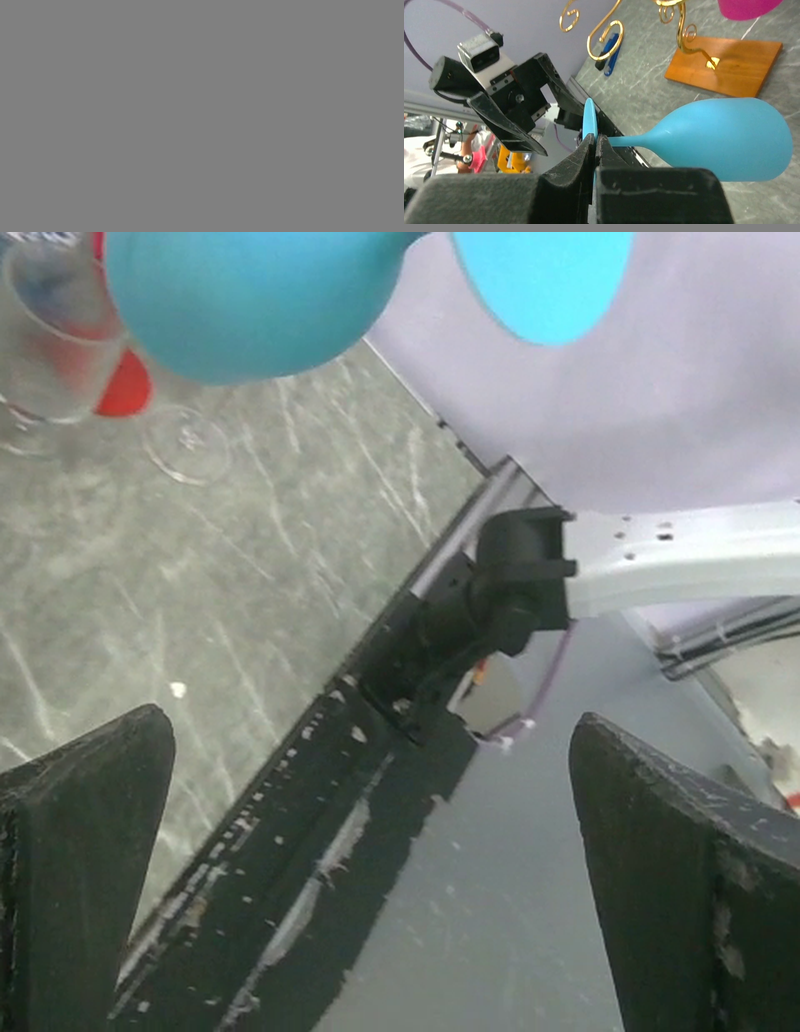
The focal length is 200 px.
**What depth would a depth sensor at the camera report for the spot at x=430, y=60? (in cm)**
61.5

**What's the camera depth reading for the spot at x=520, y=78? (in cm)**
30.7

**How far back from the lens is the spot at x=693, y=124? (in cm)**
16.6

**What distance is the spot at x=506, y=116 from the camera at? (in cm)**
30.1

**Estimate the distance between the camera and the spot at x=449, y=62. (in cm)**
29.7

**How far away does the spot at x=769, y=60 sit from the point where this was shot? (in cm)**
37.6

